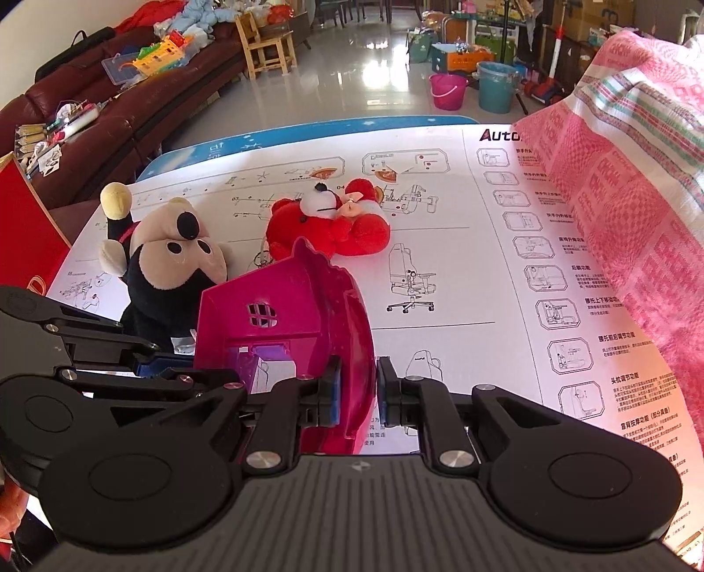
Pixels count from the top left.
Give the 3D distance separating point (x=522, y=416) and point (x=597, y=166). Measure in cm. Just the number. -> 23.7
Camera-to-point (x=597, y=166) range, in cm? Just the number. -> 20.4
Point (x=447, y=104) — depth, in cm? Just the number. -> 146.1
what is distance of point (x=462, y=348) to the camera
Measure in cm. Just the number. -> 24.0
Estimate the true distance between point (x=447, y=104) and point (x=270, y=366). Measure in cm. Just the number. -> 165.1
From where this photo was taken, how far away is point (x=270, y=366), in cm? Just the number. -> 24.2
